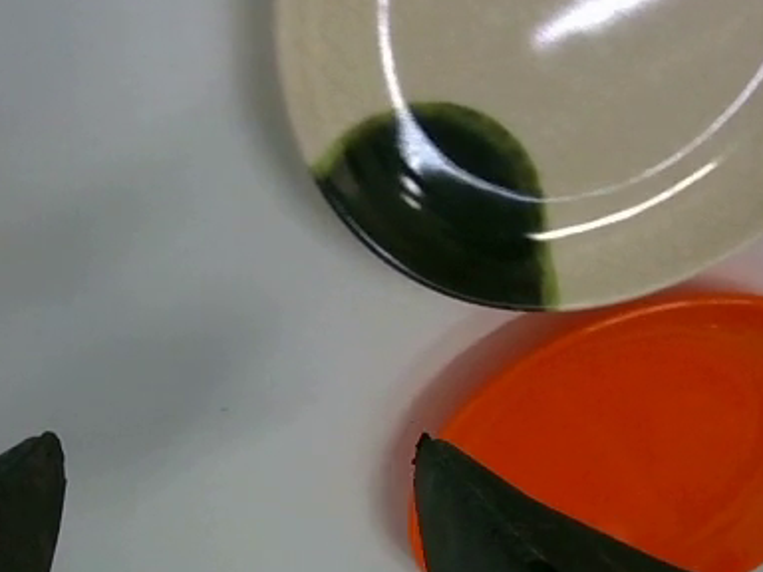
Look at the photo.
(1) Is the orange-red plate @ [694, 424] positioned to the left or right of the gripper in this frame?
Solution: right
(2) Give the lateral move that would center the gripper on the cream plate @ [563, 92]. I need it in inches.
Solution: right by 3.1
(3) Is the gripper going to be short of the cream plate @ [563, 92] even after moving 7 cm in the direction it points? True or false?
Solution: true
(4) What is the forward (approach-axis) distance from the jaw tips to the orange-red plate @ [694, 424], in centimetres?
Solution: 6.5
